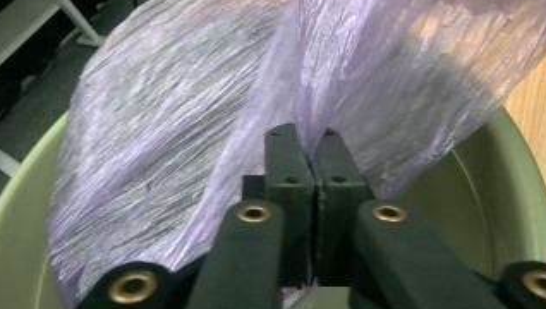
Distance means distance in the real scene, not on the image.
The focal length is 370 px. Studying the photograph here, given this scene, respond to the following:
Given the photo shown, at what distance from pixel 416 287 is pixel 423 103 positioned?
0.07 m

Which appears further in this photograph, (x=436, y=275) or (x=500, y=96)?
(x=500, y=96)

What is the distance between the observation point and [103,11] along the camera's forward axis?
2.08m

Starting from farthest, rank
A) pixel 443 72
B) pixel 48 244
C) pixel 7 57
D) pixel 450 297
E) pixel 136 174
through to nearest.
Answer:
pixel 7 57 → pixel 48 244 → pixel 136 174 → pixel 443 72 → pixel 450 297

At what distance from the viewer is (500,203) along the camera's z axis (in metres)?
0.12

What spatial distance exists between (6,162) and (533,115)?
1.84m

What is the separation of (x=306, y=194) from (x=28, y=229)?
158 millimetres

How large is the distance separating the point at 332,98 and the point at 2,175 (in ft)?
6.17

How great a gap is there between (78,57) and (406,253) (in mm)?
2212

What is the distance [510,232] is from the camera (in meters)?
0.12

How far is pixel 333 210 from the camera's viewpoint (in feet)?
0.26

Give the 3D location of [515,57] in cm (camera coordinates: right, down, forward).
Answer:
(7.1, -2.8, 10.8)

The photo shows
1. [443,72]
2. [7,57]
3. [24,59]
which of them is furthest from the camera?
[24,59]

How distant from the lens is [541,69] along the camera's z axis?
0.36 metres

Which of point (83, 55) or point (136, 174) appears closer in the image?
point (136, 174)

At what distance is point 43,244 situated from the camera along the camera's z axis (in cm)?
18.0

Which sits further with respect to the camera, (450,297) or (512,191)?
(512,191)

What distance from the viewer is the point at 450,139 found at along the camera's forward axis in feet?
0.34

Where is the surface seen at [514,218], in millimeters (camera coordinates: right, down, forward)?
(74, 20, 114)

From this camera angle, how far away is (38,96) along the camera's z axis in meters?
1.83

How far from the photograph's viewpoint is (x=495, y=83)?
10.7 cm

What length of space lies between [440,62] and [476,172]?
51 mm

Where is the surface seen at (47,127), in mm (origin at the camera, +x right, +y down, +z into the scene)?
(-1024, -121, 1668)
